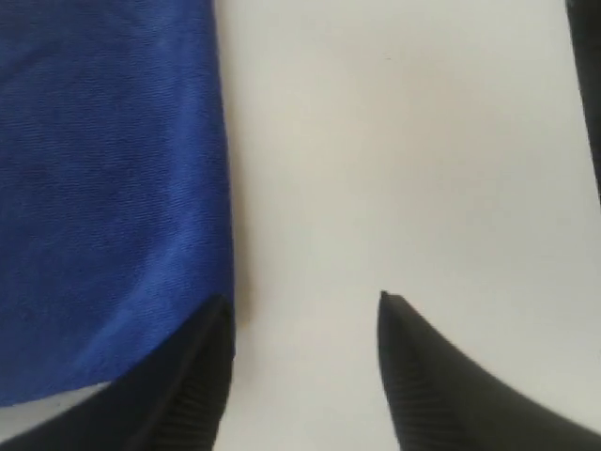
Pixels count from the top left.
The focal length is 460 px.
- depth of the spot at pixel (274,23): 0.227 metres
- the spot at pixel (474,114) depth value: 0.240 metres
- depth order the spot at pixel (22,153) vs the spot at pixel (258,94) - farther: the spot at pixel (258,94)
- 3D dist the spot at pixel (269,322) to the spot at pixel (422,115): 0.127 metres
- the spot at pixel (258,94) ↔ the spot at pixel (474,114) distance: 0.112 metres
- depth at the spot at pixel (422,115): 0.235 metres
